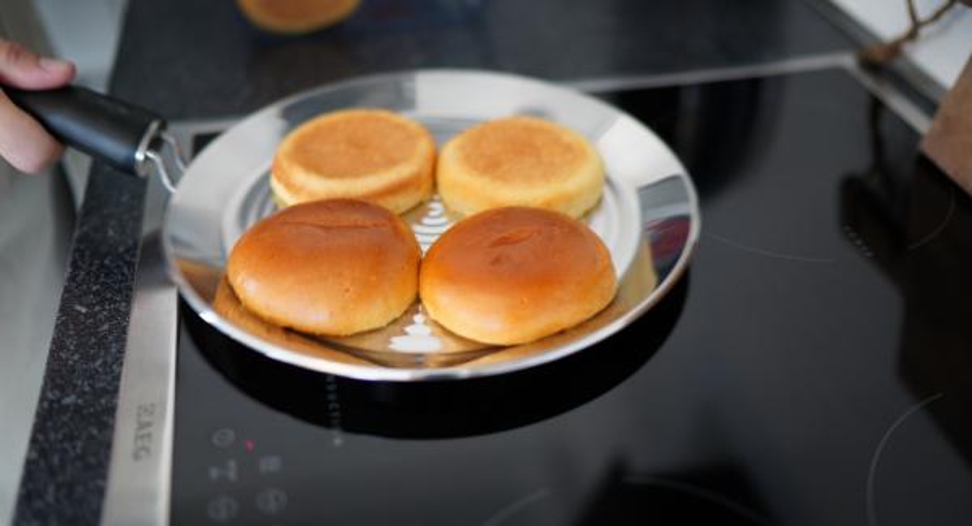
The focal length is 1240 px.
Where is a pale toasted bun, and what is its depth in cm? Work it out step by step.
Location: (515, 275)
Endpoints: (420, 284), (613, 267)
Span in the image = √((613 - 420)² + (284 - 267)²) = 194 px
Actual span ≈ 9.4 cm
Distance = focal length × actual span / span in the image = 1240 × 9.4 / 194 = 60.1 cm
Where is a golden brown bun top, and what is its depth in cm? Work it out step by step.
Location: (326, 266)
Endpoints: (227, 271), (417, 263)
Span in the image = √((417 - 227)² + (271 - 263)²) = 190 px
Actual span ≈ 9.3 cm
Distance = focal length × actual span / span in the image = 1240 × 9.3 / 190 = 60.7 cm
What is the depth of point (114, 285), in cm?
64.2
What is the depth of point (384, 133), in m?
0.72
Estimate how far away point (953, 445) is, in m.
0.56
